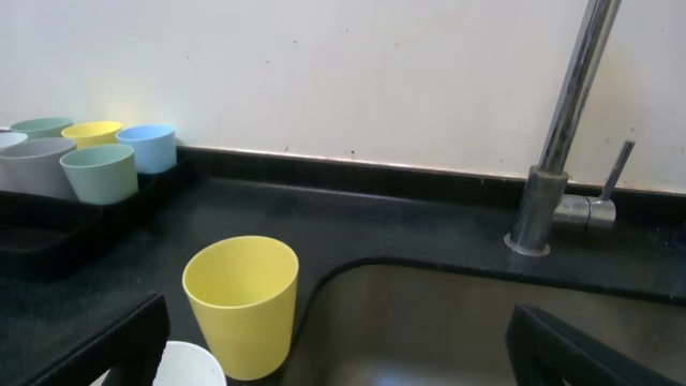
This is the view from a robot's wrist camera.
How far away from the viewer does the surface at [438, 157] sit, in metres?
Approx. 0.471 metres.
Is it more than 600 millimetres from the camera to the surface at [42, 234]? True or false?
False.
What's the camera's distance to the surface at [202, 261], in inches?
Approx. 9.7 inches.
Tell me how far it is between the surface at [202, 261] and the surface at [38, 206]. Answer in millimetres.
Approx. 306 millimetres.
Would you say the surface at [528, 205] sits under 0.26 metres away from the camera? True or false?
False.
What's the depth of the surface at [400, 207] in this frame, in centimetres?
Approx. 47.2 centimetres.
